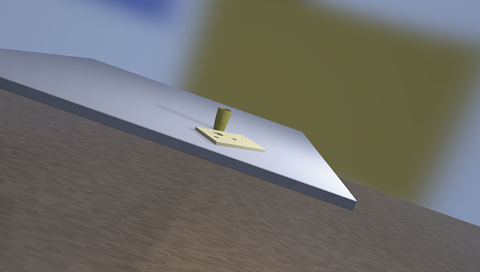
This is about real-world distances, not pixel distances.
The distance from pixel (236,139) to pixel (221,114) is 4.6 in.
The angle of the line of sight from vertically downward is 79°.
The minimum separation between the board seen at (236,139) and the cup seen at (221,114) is 1.2 in.
